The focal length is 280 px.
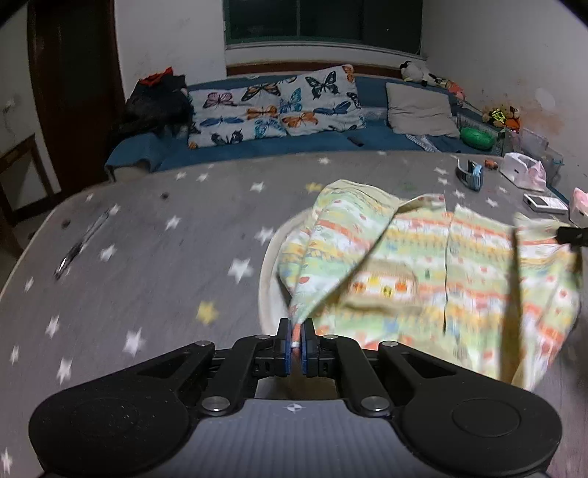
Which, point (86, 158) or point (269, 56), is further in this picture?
point (269, 56)

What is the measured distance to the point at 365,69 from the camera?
1.881 meters

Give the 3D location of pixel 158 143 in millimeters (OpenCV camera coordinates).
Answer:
(-710, -592, 1194)

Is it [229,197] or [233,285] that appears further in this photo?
[229,197]

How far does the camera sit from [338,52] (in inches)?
77.18

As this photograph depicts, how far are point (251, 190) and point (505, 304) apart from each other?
0.363 metres

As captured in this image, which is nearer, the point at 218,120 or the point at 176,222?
the point at 176,222

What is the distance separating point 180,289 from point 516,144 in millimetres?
2040

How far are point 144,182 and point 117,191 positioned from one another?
5.8 centimetres

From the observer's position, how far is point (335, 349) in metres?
0.102

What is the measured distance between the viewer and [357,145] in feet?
4.824

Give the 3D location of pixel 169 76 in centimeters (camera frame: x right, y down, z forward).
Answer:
(-82.2, -118.5, 135.0)

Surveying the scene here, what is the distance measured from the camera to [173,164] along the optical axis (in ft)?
4.117

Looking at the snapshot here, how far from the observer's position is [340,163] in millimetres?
470

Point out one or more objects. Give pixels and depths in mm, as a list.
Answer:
- blue sofa (294, 139): 1499 mm
- grey star-print tabletop (147, 264): 279 mm
- pen (78, 246): 302 mm

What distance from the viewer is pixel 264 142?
1.464m

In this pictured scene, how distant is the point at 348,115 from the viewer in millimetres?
1659

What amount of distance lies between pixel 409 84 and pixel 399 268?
85.79 inches
